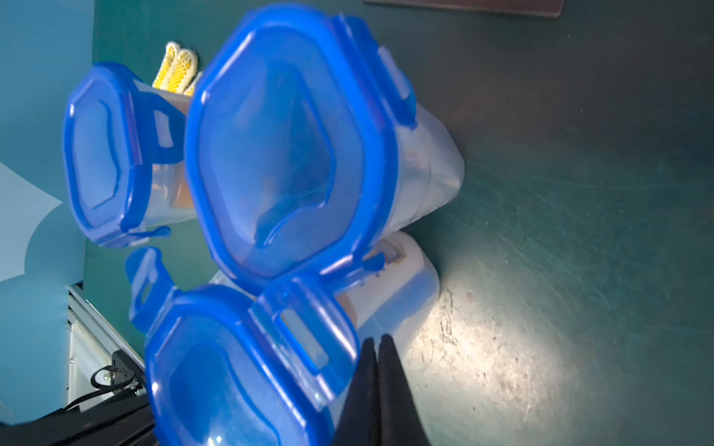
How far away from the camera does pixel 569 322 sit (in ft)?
0.580

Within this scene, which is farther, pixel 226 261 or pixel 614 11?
pixel 614 11

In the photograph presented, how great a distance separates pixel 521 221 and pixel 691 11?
0.433ft

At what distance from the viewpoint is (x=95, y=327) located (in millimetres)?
564

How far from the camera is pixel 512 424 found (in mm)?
203

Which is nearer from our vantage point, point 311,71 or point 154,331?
point 311,71

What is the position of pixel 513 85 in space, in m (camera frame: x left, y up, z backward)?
(-0.103, 0.085, -0.174)

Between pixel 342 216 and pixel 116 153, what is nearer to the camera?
pixel 342 216

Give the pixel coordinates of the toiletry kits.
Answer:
[389, 256]

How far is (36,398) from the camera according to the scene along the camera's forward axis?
0.637 meters

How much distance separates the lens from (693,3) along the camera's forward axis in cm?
12.8

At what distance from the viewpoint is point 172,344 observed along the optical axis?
0.370ft

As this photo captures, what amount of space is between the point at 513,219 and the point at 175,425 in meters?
0.200

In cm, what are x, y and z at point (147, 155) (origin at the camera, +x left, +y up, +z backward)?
(9.9, 3.1, -13.7)

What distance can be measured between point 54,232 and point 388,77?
2.450 ft

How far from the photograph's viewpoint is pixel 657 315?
0.155 m

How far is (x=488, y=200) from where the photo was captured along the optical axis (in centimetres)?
19.1

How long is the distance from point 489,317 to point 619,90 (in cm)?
15.2
